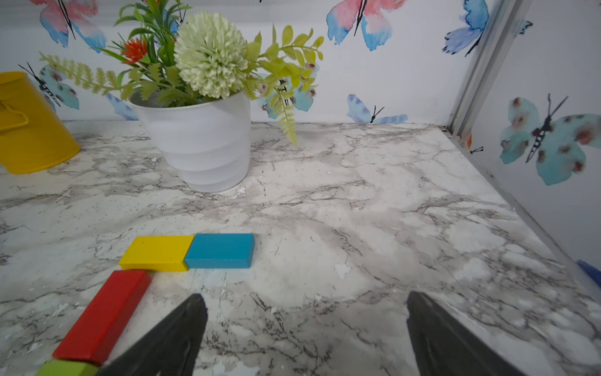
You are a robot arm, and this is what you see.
**Question:** What distance lies between the light-blue block near <218, 251> and the tips of the gripper? Use centimeters. Format: JSON
**Answer:** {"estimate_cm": 13.4}

**Question:** lateral/vertical alignment correction for the white flower pot near <201, 135>
Use centimeters. Format: JSON Count right and up as positive.
**Answer:** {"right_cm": -10.7, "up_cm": 3.5}

**Question:** How far ahead, along the approach direction, is the white flower pot near <201, 135> from the gripper fingers? Use centimeters. Format: JSON
**Answer:** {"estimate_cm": 15.5}

